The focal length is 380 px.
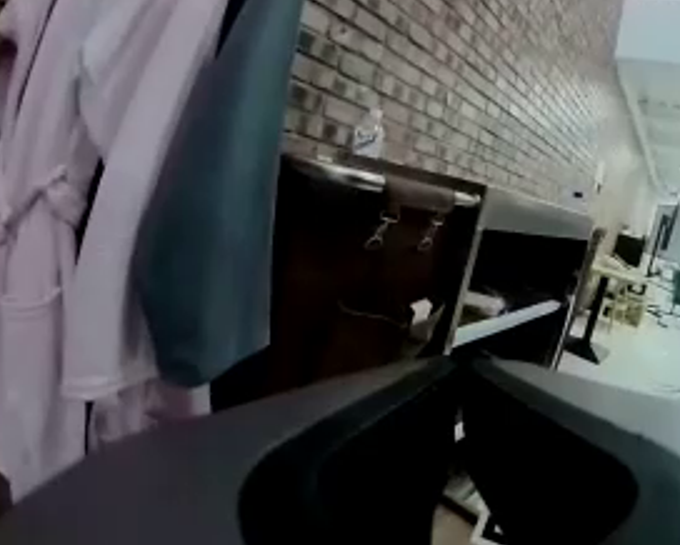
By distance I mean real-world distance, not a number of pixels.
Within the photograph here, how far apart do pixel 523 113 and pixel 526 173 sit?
0.342 meters

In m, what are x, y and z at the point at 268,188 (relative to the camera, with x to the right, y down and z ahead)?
(-0.069, -0.077, 0.363)

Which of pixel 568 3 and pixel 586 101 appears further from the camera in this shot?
pixel 586 101

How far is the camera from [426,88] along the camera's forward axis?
1.044 m

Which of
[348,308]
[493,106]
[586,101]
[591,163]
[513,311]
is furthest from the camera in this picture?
[591,163]

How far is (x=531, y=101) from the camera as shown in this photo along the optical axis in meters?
1.492

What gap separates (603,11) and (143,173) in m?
2.909

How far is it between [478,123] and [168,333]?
1.306 m

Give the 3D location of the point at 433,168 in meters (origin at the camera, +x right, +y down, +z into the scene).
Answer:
(0.309, -0.348, 1.217)

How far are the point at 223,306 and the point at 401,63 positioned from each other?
0.888 meters

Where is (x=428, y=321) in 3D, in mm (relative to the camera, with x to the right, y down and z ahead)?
(137, 81, 599)

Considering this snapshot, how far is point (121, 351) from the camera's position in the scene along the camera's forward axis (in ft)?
1.052

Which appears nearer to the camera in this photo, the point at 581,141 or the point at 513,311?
the point at 513,311

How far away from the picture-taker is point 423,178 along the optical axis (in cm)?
70.0

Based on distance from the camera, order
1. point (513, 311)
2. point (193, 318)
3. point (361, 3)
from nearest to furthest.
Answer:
point (193, 318) → point (361, 3) → point (513, 311)

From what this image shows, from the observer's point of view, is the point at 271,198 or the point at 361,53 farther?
the point at 361,53

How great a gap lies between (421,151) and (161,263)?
99.1 centimetres

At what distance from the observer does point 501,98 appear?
132.7 cm

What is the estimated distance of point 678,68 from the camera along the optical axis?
72.40 inches

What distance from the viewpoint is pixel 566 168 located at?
208.9cm

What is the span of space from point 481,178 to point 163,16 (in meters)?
1.397

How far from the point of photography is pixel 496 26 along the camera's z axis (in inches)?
44.33

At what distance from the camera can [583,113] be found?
2.010 m
